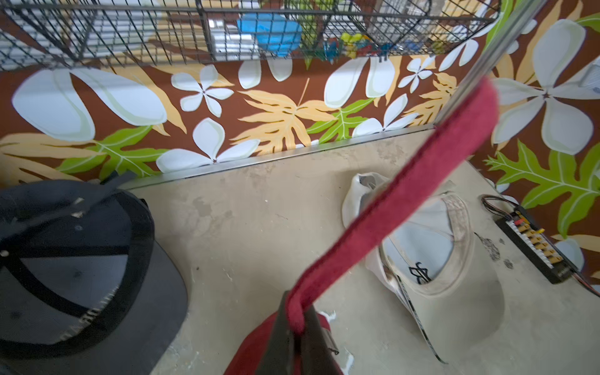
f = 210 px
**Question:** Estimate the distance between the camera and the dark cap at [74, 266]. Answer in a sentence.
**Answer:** The dark cap at [74, 266] lies at roughly 0.297 m from the camera.

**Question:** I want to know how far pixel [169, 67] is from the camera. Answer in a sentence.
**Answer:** The z-distance from the camera to pixel [169, 67] is 0.330 m.

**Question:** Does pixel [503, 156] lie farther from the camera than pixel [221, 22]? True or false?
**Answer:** True

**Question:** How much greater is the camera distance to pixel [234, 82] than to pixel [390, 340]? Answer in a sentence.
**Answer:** Depth-wise, pixel [234, 82] exceeds pixel [390, 340] by 0.052 m.

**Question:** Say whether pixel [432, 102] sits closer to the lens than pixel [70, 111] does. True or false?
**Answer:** False

